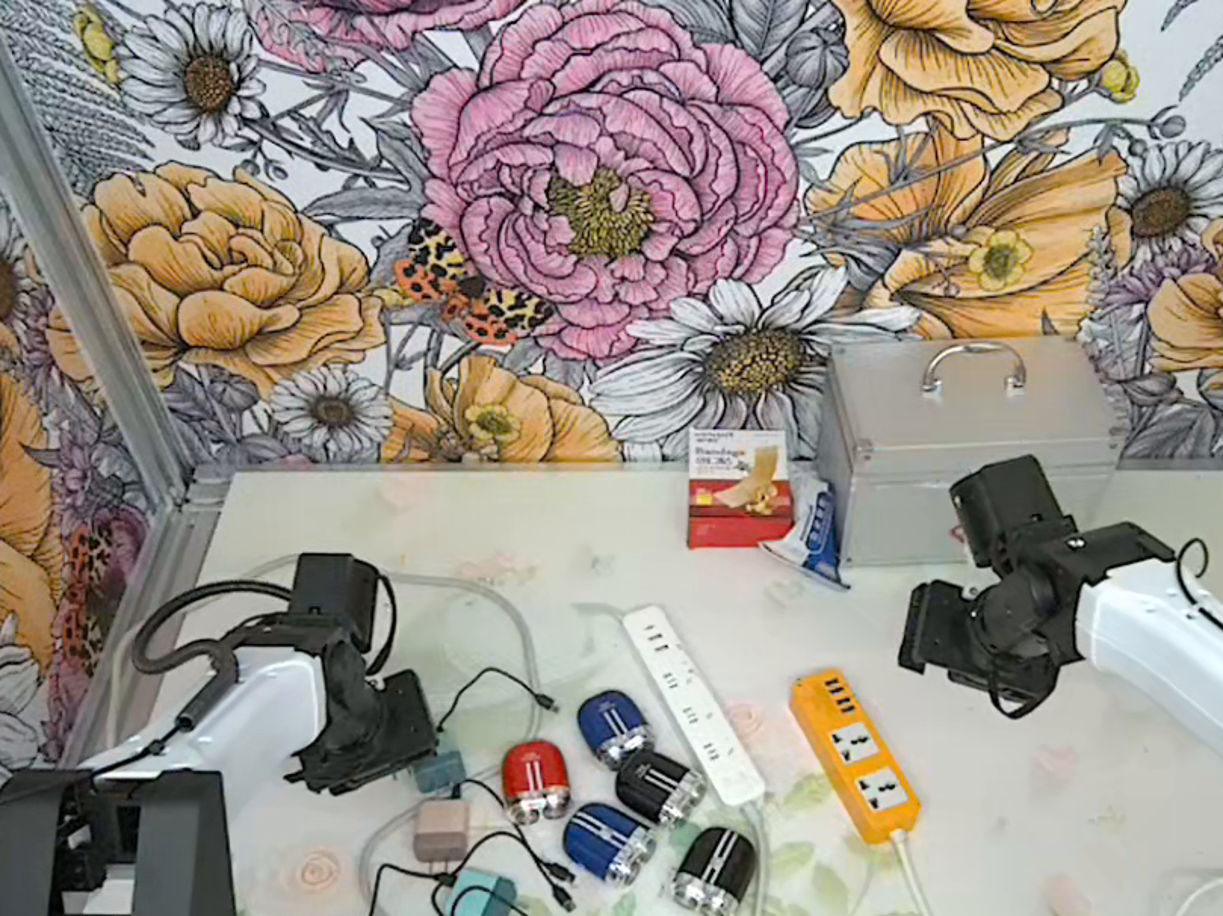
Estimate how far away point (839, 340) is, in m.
1.141
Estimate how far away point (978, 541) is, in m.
0.784
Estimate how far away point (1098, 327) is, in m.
1.139
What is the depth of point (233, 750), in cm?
57.9
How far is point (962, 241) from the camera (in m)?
1.062
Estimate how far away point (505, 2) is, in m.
0.901
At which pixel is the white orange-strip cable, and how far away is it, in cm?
(909, 877), 93.5 cm
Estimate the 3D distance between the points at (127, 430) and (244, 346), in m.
0.159
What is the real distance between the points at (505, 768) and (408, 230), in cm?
49.7
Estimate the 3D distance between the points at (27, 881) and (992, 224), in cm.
91.8
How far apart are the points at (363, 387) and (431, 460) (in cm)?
11.6
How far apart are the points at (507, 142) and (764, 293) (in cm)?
27.9
